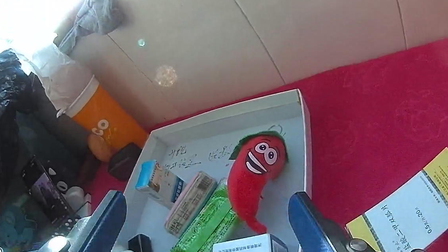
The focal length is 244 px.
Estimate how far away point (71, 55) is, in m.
0.384
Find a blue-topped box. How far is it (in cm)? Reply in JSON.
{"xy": [156, 183], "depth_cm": 27.2}
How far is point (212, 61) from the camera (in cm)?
34.6
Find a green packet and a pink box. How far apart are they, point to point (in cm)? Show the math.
Green packet: pixel (206, 235), depth ≈ 21.0 cm
Pink box: pixel (188, 207), depth ≈ 24.3 cm
Gap in the image plane ≈ 2.5 cm
Depth gap = 24.3 - 21.0 = 3.3 cm
Total distance = √(gap in the image plane² + depth gap²) = √(2.5² + 3.3²) = 4.1 cm
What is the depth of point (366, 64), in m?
0.266
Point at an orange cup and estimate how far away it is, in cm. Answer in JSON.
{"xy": [107, 120], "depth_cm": 39.4}
